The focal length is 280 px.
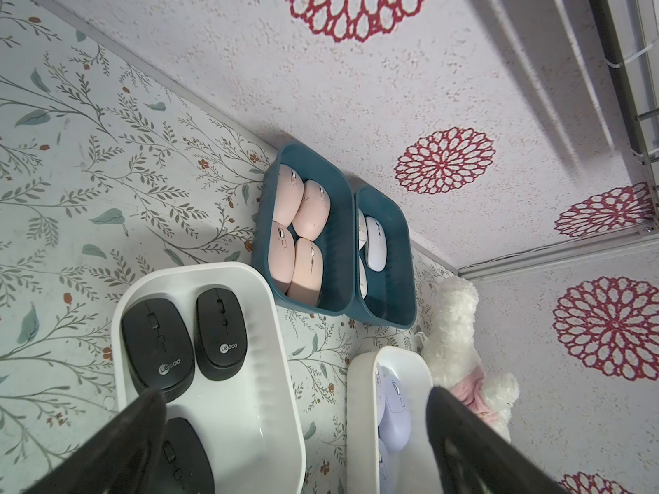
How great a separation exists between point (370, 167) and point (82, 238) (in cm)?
48.1

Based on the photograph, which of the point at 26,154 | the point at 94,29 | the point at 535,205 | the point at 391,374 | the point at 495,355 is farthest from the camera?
the point at 495,355

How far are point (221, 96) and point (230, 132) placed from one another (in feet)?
0.20

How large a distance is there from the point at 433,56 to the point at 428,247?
20.65 inches

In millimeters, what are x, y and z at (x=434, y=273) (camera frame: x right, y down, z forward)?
(275, 68, 776)

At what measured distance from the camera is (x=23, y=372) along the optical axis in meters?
0.20

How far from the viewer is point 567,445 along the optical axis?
67.6 centimetres

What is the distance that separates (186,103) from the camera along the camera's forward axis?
1.271 ft

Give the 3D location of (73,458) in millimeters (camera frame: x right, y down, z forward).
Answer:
(-60, 47, 59)

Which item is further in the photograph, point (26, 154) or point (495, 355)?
point (495, 355)

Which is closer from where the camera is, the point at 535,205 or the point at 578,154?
the point at 578,154

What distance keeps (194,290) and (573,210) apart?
2.623 feet

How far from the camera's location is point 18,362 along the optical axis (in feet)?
0.67

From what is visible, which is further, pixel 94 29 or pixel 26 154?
pixel 94 29

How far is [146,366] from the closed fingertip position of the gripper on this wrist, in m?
0.23

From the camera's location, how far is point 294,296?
40.3 centimetres

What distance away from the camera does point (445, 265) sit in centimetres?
90.6

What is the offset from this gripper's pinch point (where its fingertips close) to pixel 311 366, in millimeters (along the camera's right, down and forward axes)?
(-18, 118, 319)

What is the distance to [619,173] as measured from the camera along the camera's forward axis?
1.893 ft

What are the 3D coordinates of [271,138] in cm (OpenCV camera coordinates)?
(-11.1, -19.1, 50.5)

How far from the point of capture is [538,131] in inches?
19.60

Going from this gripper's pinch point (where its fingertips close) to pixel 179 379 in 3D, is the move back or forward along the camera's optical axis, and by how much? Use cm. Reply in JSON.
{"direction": "forward", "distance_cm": 16.2}

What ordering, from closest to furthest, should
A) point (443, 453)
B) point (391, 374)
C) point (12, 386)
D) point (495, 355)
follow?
point (443, 453), point (12, 386), point (391, 374), point (495, 355)

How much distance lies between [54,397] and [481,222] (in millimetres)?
821

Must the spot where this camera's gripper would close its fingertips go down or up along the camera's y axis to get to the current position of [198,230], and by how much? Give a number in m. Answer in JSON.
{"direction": "up", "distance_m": 0.070}

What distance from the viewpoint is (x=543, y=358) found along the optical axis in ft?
2.49

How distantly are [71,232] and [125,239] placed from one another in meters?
0.05
